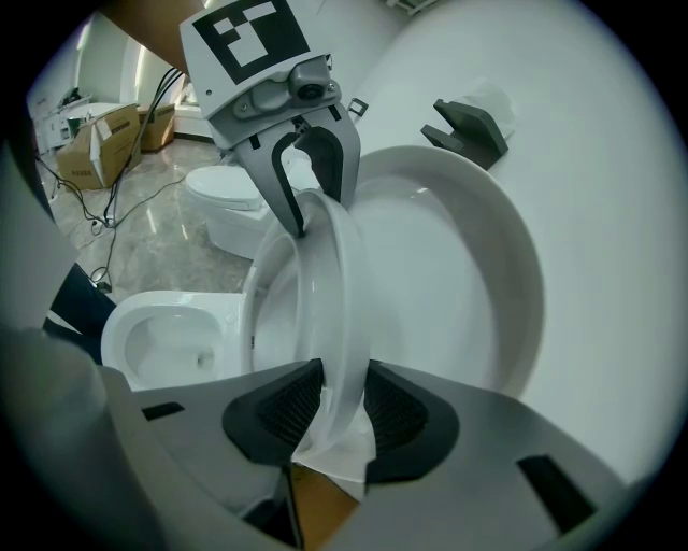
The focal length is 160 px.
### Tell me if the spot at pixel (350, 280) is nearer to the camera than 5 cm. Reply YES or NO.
NO.

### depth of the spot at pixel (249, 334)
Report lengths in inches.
About 15.7 in.

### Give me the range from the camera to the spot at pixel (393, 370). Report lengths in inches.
About 3.3 in.

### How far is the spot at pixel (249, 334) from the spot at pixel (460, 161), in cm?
About 52.4 cm.

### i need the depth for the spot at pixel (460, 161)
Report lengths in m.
About 0.087 m.

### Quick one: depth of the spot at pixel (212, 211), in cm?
About 67.2 cm.

